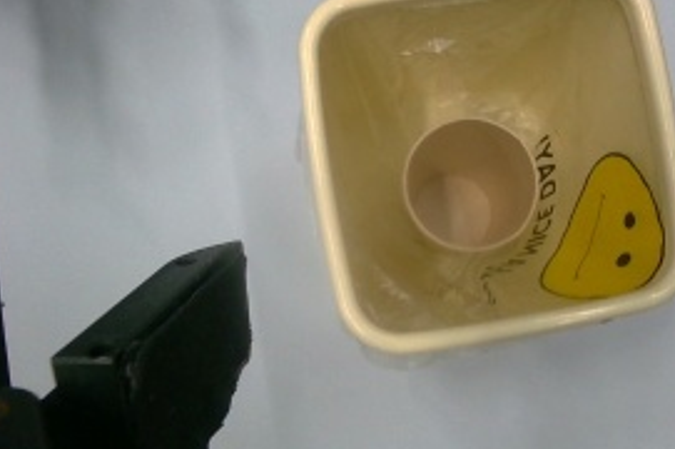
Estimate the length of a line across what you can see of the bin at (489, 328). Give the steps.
Actual size ≈ 15.8 cm
Edge pixels: (315, 185), (672, 120)
Size in the image = √((672 - 315)² + (185 - 120)²) = 363 px
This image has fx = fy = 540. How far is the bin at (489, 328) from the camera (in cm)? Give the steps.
Depth = focal length · actual size / size in the image = 540 · 15.8 / 363 = 23.5 cm
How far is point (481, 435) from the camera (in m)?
0.367
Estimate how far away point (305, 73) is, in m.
0.226
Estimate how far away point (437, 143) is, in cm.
31.0
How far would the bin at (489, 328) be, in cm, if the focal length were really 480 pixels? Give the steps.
Depth = focal length · actual size / size in the image = 480 · 15.8 / 363 = 20.9 cm
